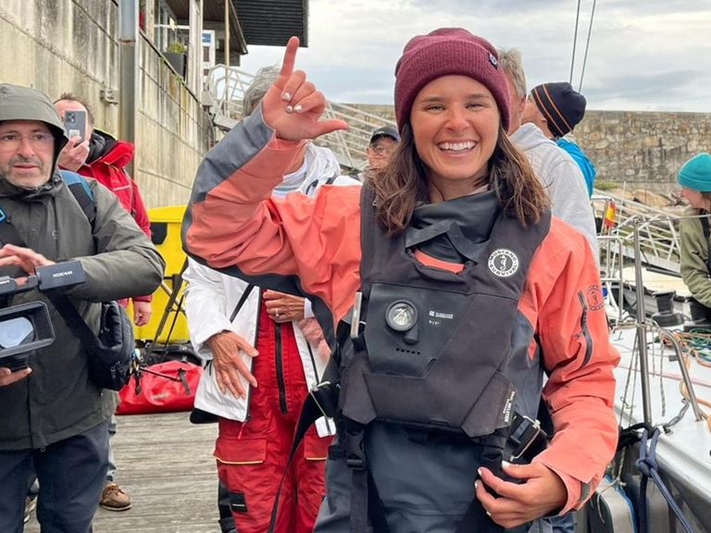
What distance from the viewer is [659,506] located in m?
2.65

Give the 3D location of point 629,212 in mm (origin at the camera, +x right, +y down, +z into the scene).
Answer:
(5055, -1002, 14964)

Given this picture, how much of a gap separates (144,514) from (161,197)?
8.73m

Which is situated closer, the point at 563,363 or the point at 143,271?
the point at 563,363

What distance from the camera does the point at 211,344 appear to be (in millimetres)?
2524

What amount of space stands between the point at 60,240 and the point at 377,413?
141cm

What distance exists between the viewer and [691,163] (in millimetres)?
4955

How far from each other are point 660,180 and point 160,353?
24.2 m

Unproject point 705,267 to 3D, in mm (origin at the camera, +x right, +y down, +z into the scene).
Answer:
(2263, 9, 5248)

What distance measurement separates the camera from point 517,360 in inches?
61.4

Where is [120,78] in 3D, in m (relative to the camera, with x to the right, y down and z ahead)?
(-2.19, -1.76, 7.36)

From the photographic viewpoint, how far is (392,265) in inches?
62.3

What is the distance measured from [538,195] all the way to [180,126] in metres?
13.1

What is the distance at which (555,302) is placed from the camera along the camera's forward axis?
5.31 feet

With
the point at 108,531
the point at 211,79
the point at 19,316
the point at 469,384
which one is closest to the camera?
the point at 469,384

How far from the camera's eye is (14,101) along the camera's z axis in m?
2.42

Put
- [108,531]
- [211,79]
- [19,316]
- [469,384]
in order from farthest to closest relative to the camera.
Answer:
[211,79] → [108,531] → [19,316] → [469,384]

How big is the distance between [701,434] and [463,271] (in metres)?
1.68

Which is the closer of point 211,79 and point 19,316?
point 19,316

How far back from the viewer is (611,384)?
1668 millimetres

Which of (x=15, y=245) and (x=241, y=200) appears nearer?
(x=241, y=200)

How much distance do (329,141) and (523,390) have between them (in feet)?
56.2

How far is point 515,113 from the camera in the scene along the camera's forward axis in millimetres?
2381
